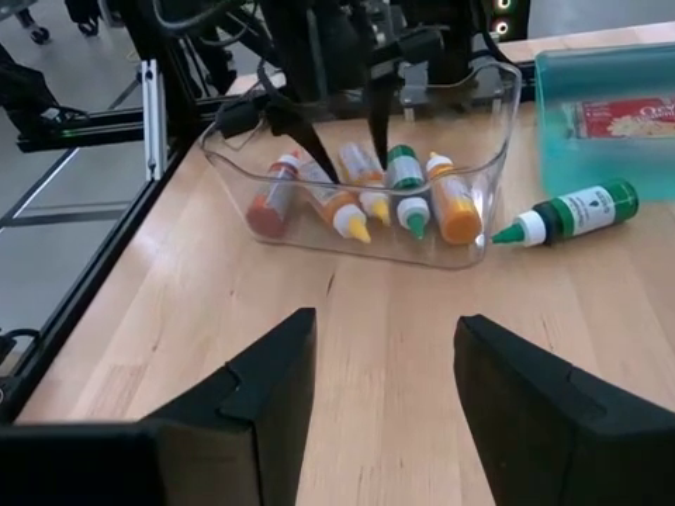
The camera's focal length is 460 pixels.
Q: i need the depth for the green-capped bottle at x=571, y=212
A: 357 millimetres
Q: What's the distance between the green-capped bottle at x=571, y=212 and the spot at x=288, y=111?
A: 236 millimetres
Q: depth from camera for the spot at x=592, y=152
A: 369 millimetres
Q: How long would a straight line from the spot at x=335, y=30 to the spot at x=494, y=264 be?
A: 217 millimetres
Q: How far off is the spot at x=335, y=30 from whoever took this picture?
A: 296 millimetres
